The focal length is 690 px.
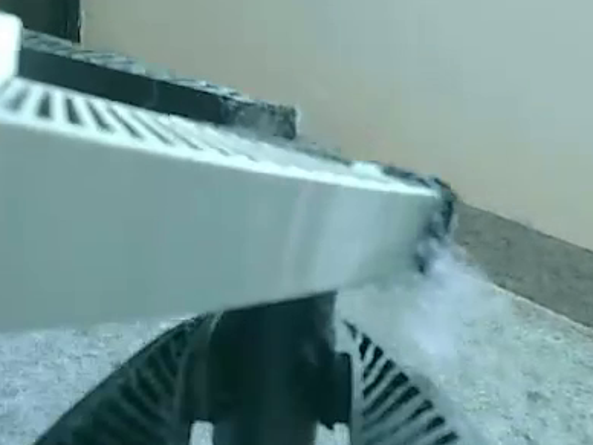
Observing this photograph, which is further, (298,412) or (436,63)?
(436,63)

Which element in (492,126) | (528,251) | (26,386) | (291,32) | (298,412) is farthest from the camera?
(291,32)

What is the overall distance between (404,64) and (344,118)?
74 millimetres

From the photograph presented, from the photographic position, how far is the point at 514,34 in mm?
466

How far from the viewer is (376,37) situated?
0.53 meters

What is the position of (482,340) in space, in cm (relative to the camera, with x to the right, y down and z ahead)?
(9.9, 6.3, 37.0)

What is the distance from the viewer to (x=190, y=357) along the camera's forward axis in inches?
4.47

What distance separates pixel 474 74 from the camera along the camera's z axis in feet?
1.62

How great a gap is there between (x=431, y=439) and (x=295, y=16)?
52.5 centimetres

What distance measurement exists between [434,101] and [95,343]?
31.1 centimetres

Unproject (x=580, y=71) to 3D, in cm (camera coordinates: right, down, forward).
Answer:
(18.6, -9.9, 44.6)

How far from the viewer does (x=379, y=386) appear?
105mm

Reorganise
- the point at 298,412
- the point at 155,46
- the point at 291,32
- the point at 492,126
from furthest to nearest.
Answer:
the point at 155,46 → the point at 291,32 → the point at 492,126 → the point at 298,412

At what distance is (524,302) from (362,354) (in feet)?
1.05

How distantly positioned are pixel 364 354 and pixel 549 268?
1.205 feet

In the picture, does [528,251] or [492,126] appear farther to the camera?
[492,126]

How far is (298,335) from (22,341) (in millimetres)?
259

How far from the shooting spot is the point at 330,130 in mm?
591

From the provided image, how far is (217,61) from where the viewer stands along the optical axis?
25.63 inches

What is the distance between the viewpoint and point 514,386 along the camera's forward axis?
1.115 ft

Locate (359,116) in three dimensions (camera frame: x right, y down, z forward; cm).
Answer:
(5.3, -8.7, 56.6)

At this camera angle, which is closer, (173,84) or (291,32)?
(173,84)

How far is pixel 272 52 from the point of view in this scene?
60.6 cm
